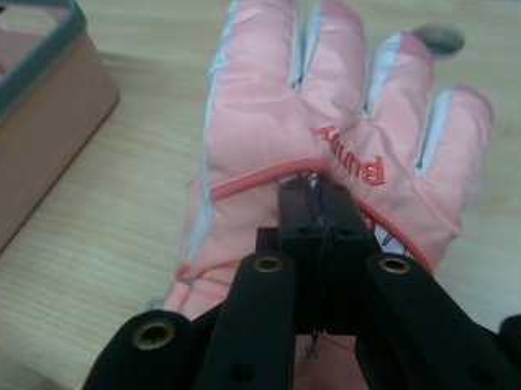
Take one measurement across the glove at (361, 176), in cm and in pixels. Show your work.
Actual size ~ 10.2 cm
Edge pixels: (203, 145), (468, 198)
Size in the image = sqrt((468 - 203)**2 + (198 - 145)**2) = 270 px
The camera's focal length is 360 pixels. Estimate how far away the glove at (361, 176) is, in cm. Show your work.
Depth = focal length * actual size / size in the image = 360 * 10.2 / 270 = 13.6 cm
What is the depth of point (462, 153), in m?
0.138
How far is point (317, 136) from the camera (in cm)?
12.2
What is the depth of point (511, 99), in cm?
28.3
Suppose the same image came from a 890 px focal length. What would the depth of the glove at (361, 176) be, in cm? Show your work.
Depth = focal length * actual size / size in the image = 890 * 10.2 / 270 = 33.6 cm
